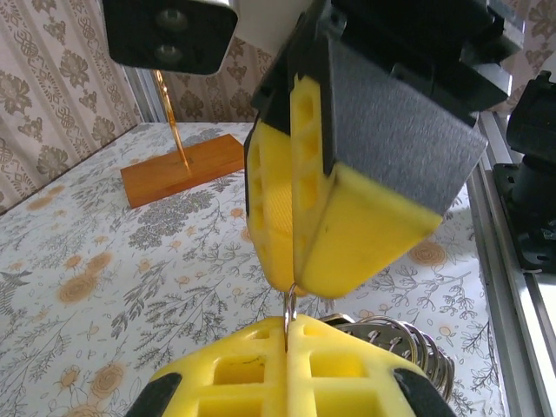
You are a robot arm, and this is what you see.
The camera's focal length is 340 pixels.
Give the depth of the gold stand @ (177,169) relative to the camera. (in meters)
0.57
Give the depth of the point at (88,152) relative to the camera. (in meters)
0.72
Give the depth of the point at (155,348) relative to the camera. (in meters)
0.32
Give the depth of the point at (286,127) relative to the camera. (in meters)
0.13
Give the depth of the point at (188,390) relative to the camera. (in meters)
0.06
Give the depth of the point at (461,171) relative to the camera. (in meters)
0.09
